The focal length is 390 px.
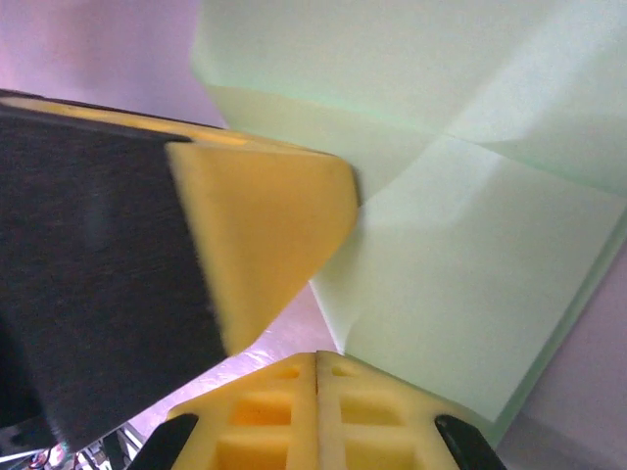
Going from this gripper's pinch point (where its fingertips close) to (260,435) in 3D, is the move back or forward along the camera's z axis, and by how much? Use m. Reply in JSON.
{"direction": "back", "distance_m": 0.035}

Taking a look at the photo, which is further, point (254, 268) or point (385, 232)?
point (385, 232)

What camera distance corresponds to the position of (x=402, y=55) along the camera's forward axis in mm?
70

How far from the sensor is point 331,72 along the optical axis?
8.0 cm

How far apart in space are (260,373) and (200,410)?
0.63 inches

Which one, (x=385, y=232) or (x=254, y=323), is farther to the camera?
(x=385, y=232)

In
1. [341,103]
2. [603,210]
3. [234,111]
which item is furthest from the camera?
[234,111]

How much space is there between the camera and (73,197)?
4.7cm

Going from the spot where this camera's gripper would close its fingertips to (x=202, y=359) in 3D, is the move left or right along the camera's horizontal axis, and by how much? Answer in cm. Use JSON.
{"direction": "left", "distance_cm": 1.8}

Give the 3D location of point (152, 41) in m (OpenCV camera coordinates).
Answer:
(-0.048, -0.058, 0.114)

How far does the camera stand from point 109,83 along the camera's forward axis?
137mm

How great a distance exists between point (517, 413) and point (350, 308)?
0.042 meters

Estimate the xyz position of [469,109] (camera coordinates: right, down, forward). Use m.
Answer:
(0.027, -0.022, 0.066)

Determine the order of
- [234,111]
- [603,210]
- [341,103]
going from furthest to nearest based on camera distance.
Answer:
[234,111] > [341,103] > [603,210]

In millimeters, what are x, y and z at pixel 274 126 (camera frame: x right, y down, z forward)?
(-9, -27, 95)

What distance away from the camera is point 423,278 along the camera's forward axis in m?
0.082

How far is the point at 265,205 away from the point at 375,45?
1.49 inches

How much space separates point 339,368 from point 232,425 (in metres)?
0.027

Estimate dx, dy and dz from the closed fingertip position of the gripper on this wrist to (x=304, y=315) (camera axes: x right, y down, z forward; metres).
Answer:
(-0.003, -0.010, 0.017)

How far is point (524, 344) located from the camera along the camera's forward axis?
0.238 ft

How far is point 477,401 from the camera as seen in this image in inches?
3.25

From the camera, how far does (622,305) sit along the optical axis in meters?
0.061

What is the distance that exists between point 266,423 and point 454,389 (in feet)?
0.138

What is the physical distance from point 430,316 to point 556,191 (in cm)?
3.6

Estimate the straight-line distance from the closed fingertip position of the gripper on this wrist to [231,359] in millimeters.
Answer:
62

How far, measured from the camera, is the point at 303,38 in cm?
8.2

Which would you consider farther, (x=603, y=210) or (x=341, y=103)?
(x=341, y=103)
